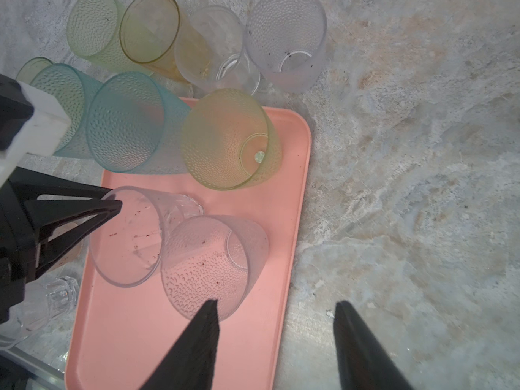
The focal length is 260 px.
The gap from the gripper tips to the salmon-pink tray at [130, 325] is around 32.5 cm.
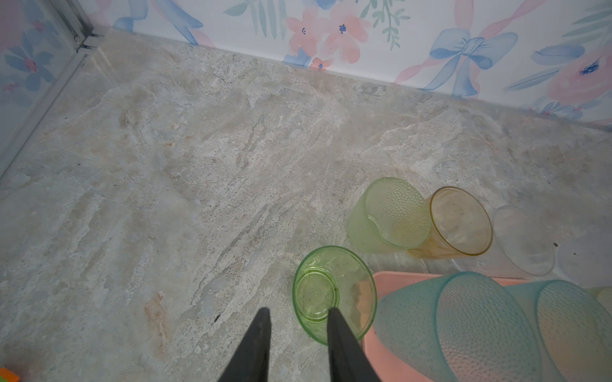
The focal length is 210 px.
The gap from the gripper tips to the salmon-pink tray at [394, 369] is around 20.9 cm.
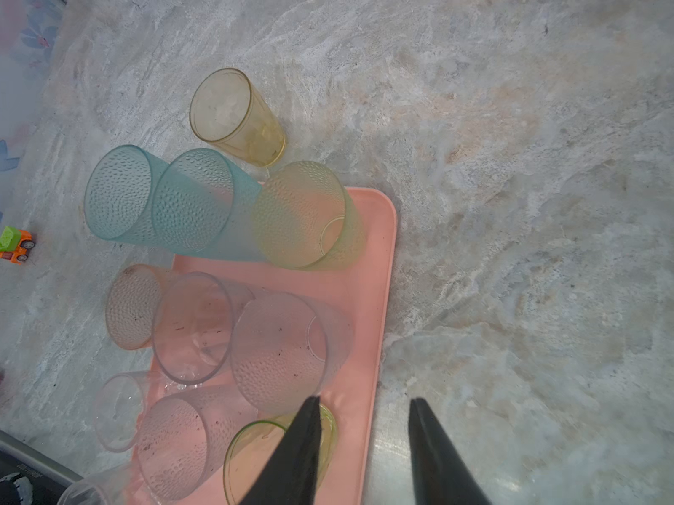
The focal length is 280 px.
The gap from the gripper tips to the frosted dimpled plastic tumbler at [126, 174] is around 27.7 cm.
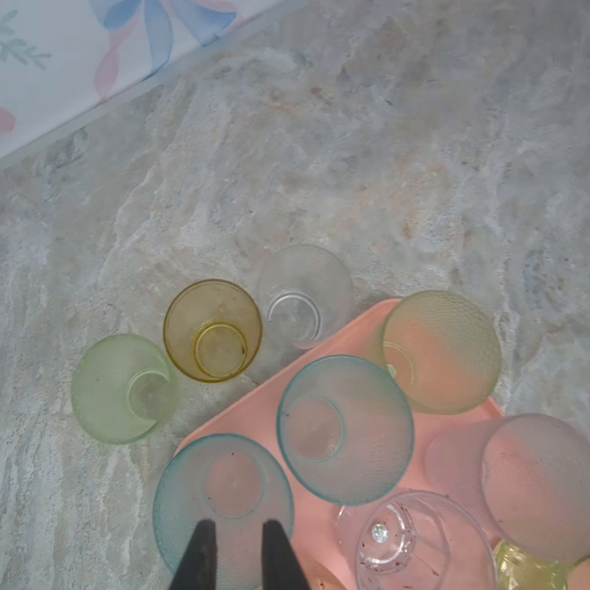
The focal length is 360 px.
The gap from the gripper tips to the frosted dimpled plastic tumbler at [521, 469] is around 21.3 cm.
